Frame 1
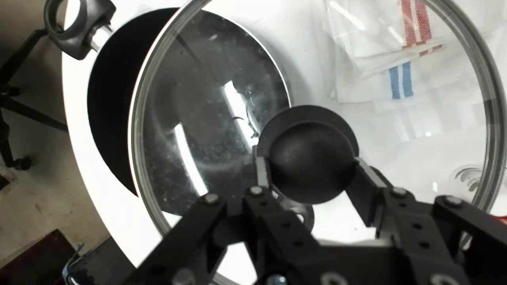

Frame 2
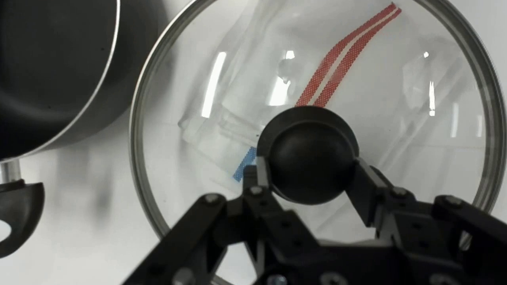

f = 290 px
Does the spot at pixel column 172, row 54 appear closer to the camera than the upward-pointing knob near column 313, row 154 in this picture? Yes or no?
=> no
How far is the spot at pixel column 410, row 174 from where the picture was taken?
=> 30.3cm
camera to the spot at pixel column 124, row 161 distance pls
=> 32.4cm
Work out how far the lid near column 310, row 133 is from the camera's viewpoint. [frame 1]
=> 15.8cm
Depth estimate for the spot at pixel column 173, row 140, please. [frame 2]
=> 31.2cm
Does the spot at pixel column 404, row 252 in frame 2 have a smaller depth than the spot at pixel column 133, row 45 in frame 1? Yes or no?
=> yes
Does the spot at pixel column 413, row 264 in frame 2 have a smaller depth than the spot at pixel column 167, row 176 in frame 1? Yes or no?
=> yes
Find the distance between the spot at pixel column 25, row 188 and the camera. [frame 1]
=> 156.3cm
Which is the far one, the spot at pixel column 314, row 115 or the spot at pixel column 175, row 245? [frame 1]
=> the spot at pixel column 314, row 115
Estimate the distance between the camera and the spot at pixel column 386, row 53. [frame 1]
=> 32.6cm
